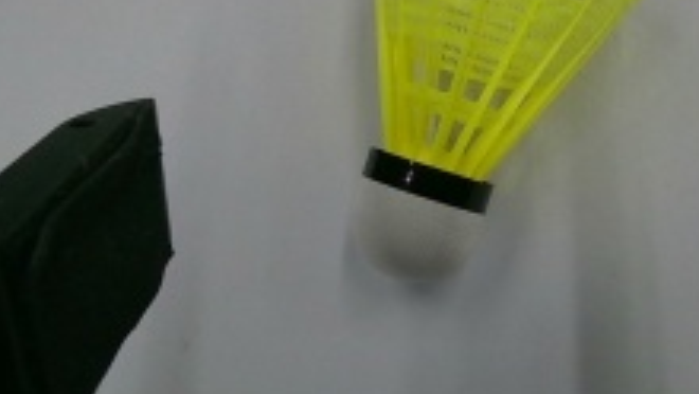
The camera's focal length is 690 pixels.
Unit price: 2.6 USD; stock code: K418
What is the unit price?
The unit price is 2.6 USD.
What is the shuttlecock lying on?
The shuttlecock is lying on a pale grey-white surface.
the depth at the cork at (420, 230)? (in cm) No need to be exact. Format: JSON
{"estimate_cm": 13}
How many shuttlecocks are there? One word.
One
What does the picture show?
A yellow shuttlecock with a whitish rounded base lies on a pale surface, with a dark gripper finger at the left.
